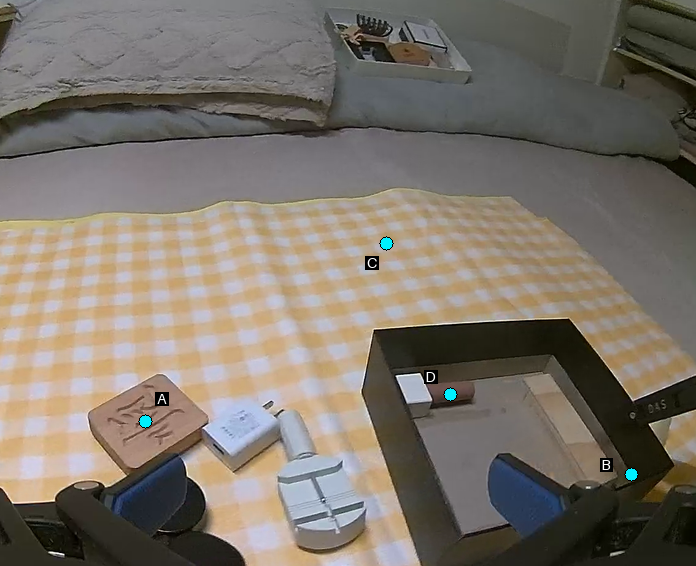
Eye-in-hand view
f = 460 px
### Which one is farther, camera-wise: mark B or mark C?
mark C

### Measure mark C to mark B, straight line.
15.3 inches

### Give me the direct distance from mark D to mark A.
9.6 inches

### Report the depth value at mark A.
11.7 inches

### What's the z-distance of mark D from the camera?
14.5 inches

